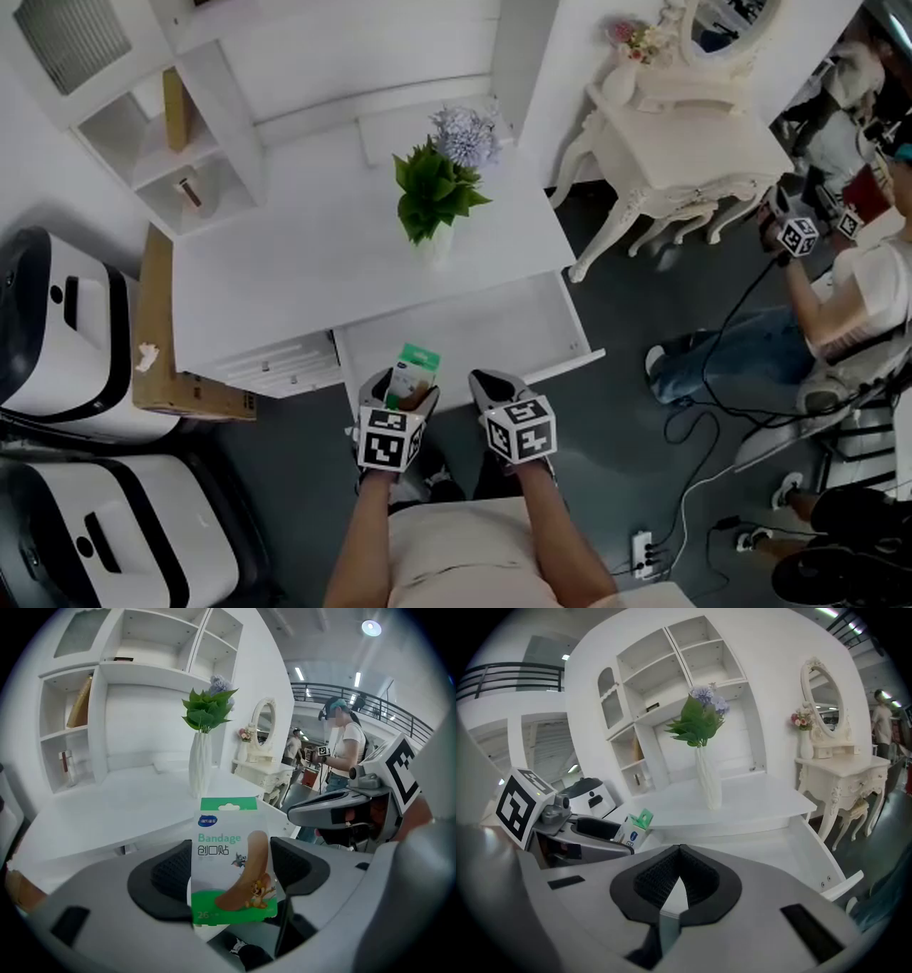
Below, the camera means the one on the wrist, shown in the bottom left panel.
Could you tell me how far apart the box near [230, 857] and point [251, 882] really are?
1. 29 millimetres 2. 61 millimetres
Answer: 1
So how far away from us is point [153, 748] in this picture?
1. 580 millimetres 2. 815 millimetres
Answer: 1
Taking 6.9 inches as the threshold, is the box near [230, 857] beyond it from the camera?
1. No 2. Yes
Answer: 1
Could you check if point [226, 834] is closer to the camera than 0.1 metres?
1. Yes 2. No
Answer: 1
